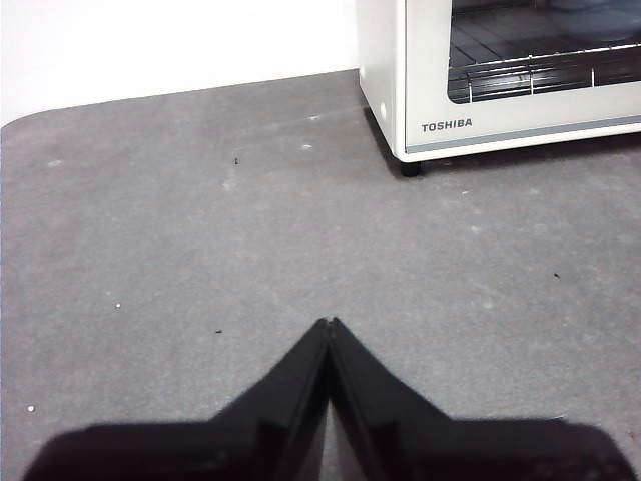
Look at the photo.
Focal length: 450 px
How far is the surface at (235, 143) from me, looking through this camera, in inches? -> 20.3in or so.
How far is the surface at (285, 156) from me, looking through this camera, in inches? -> 18.7in or so.
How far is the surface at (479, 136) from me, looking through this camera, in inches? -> 15.1in or so.
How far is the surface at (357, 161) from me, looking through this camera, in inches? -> 17.8in or so.
